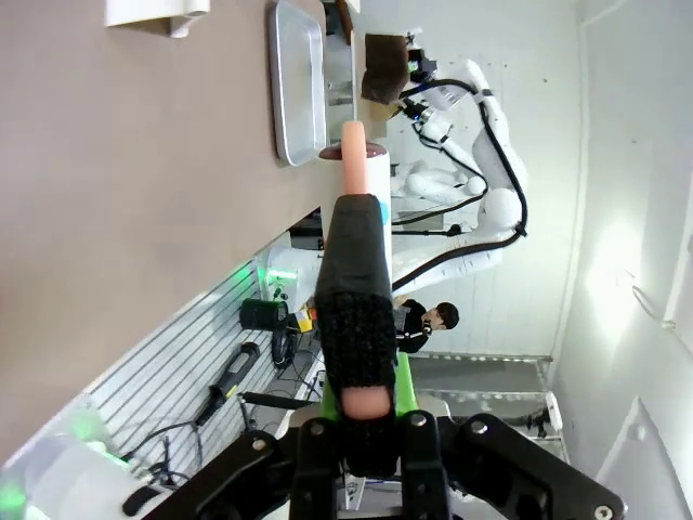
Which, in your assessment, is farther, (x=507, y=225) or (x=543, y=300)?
(x=543, y=300)

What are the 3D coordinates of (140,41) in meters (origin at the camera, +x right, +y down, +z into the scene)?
(-0.242, -0.270, 0.337)

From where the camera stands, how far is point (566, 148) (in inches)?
134.63

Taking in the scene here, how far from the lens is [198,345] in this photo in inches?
30.12

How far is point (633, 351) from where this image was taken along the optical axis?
2307 mm

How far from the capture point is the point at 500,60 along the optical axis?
10.682ft

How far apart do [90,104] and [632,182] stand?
3253 mm

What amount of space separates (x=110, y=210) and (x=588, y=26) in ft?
14.01

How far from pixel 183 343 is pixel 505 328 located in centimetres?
419.7

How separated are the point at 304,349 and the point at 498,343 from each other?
145.97 inches

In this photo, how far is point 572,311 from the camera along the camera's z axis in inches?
147.03

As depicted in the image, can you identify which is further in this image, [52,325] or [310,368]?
[310,368]

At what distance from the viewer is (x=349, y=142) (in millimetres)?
160

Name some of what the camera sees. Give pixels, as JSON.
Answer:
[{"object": "white roll", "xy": [367, 172]}]

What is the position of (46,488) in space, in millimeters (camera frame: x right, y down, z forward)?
(-365, 245, 310)

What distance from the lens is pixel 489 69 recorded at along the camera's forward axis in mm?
3324

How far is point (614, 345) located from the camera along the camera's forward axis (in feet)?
8.73

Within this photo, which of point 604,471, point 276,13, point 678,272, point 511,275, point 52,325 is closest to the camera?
point 52,325
